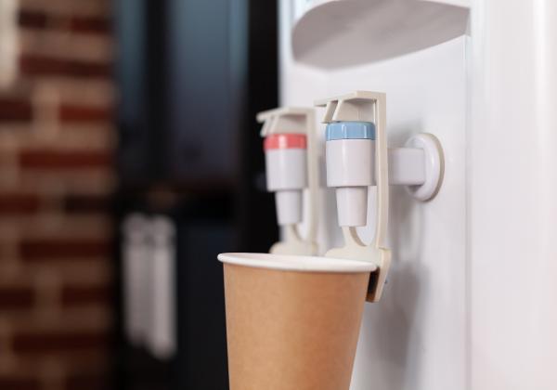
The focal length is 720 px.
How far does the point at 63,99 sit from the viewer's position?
1882 millimetres

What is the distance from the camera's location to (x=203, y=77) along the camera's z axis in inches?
51.2

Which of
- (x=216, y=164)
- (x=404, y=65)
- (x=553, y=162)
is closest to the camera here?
(x=553, y=162)

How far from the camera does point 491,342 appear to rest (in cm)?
48

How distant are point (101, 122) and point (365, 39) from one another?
1.43 metres

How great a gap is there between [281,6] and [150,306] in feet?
3.02

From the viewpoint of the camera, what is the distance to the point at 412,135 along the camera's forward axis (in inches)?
23.1

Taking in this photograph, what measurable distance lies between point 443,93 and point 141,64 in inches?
47.3

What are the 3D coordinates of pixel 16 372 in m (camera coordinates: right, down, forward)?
(-0.67, 0.45, 1.84)

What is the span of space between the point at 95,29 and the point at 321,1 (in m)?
1.50

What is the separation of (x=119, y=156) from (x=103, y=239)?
29cm

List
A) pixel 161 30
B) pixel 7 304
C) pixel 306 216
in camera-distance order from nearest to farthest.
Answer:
pixel 306 216 → pixel 161 30 → pixel 7 304

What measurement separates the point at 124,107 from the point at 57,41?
13.3 inches

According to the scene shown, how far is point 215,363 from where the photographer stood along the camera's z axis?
118 centimetres

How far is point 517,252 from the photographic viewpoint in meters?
0.47

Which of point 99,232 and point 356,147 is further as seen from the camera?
point 99,232

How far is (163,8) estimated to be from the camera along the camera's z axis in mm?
1531

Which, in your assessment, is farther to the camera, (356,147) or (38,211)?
(38,211)

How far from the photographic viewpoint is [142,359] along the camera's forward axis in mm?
1659

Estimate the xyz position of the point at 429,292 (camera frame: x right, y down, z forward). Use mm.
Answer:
(117, 76, 561)

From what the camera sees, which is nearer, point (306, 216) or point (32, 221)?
point (306, 216)

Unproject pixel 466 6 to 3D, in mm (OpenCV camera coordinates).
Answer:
(130, -130, 500)

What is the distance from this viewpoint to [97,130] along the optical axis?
6.29 ft
